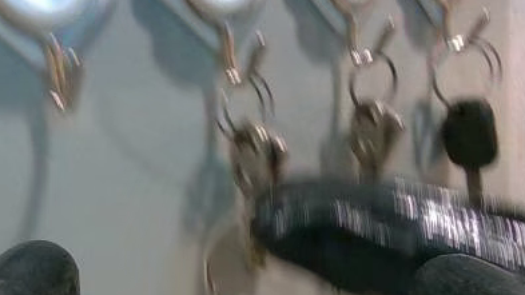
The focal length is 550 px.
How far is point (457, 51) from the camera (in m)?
0.26
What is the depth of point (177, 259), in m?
0.20
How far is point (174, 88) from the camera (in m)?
0.18
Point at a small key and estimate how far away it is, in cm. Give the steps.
Location: (470, 136)
Endpoints: (449, 155), (497, 148)
Size in the image = √((497 − 449)² + (155 − 148)²) = 49 px
Physical size ≈ 2.4 cm
Distance from the camera = focal length × physical size ÷ size in the image = 550 × 2.4 ÷ 49 = 26.9 cm
